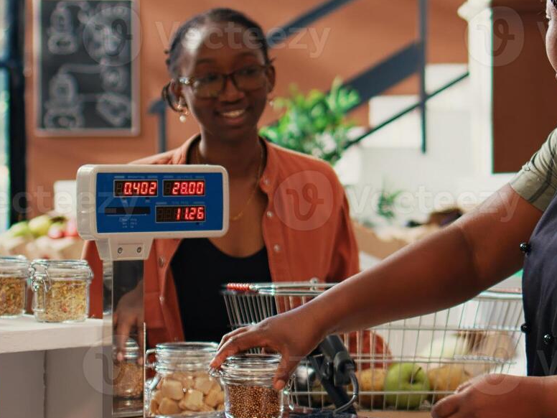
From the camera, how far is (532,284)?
56.2 inches

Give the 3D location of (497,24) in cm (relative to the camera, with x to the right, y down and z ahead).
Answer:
(65, -55, 346)

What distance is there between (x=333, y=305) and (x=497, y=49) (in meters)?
2.07

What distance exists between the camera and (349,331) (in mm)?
1603

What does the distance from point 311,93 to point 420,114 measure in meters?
0.66

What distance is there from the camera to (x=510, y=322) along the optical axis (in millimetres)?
1899

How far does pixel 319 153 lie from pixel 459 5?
5.72ft

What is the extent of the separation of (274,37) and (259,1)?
937 mm

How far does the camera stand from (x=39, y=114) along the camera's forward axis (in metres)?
7.27

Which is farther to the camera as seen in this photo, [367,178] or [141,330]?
[367,178]

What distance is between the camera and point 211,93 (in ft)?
7.93

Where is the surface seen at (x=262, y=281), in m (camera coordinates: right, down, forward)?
(-0.03, 0.15, 2.37)

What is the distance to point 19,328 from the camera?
1608 millimetres

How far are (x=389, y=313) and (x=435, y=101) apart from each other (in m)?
5.10

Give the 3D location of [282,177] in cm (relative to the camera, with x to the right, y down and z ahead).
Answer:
(1, -7, 257)

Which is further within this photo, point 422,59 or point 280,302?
point 422,59

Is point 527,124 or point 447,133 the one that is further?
point 447,133

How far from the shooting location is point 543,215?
1495mm

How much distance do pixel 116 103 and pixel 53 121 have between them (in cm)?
41

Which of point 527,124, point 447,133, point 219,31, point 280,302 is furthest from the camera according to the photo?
point 447,133

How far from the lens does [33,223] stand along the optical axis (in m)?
5.17

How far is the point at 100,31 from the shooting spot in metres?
7.28

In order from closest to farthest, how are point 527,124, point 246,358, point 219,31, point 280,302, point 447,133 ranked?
point 246,358 → point 280,302 → point 219,31 → point 527,124 → point 447,133
